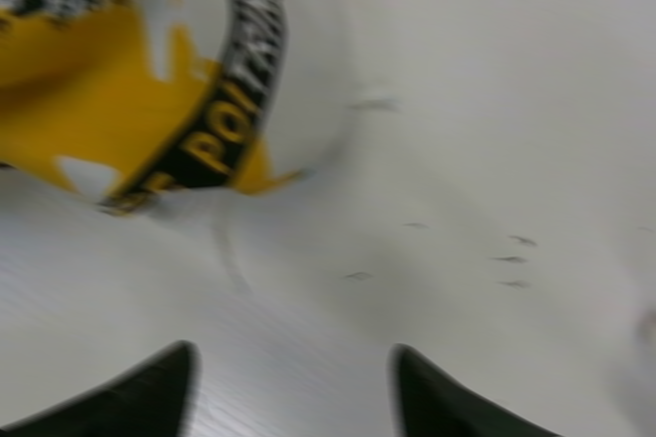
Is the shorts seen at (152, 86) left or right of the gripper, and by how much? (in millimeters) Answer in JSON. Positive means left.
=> {"left_mm": 29}
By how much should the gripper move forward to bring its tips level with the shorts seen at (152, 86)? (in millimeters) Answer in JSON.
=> {"value_mm": 20}
